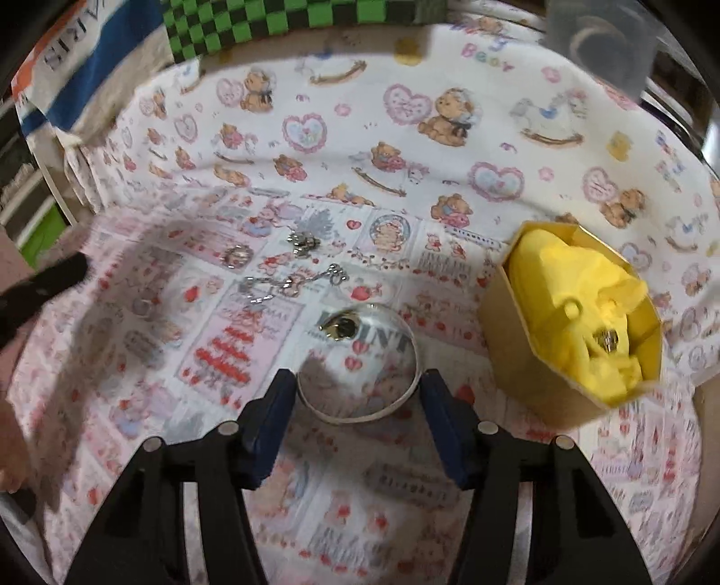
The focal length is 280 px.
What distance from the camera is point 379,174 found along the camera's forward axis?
176mm

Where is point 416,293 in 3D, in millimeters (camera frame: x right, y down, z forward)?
(34, -6, 158)

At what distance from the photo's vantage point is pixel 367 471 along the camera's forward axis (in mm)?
104

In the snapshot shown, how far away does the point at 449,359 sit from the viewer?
13.4cm

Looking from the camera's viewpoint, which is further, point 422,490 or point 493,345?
point 493,345

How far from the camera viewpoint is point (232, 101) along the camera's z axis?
5.91 inches

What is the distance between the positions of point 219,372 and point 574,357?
0.575ft

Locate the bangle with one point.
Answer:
[360,360]

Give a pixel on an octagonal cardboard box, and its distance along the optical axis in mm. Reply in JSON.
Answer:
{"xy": [518, 360], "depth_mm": 105}

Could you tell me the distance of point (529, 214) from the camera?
151mm

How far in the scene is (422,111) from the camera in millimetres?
126

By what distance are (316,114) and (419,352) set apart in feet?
0.52

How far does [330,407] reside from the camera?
12.3 centimetres

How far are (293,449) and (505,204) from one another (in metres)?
0.19

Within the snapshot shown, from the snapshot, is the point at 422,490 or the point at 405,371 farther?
the point at 405,371

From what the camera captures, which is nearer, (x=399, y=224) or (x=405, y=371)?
(x=405, y=371)

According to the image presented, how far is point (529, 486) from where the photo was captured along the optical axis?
91 millimetres

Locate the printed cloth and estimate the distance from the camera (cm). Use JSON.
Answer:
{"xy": [450, 149], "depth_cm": 13.9}

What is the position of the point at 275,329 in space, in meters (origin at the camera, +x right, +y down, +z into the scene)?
(-0.046, 0.014, 0.148)

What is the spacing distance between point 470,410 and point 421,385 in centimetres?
3.0
